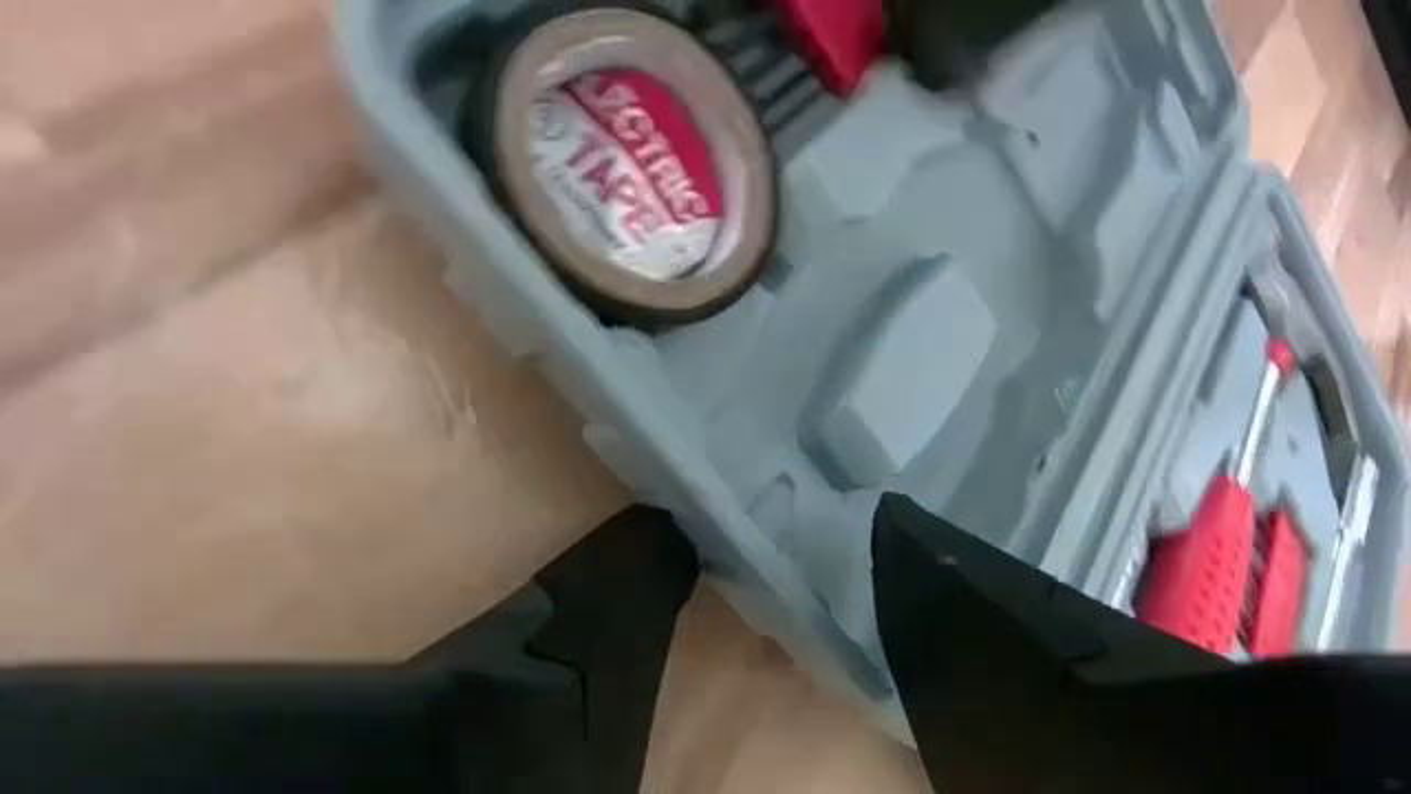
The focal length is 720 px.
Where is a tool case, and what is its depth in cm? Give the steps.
Pixel: (973, 351)
Edge pixels: (871, 69), (871, 706)
Span in pixels = 706 - 69 = 637 px
True span: about 10.3 cm
Depth = focal length * true span / span in pixels = 720 * 10.3 / 637 = 11.6 cm
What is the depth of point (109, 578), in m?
0.066
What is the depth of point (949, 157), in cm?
13.1
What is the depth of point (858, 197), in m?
0.118
